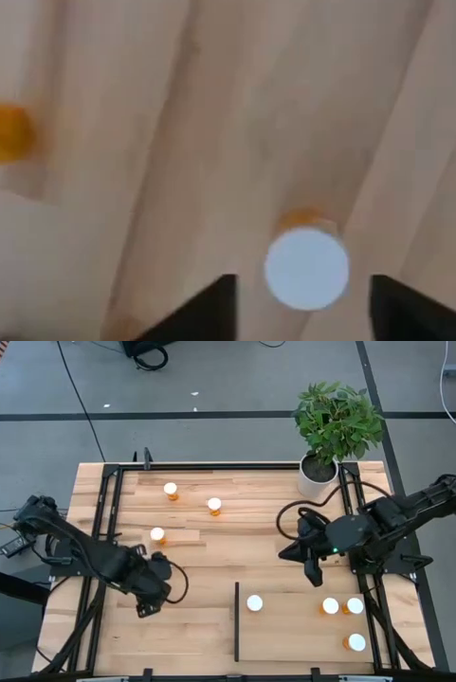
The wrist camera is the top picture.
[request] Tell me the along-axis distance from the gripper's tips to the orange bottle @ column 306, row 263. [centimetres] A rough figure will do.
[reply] Approximately 11 centimetres
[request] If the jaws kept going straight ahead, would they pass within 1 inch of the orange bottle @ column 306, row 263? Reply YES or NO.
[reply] NO
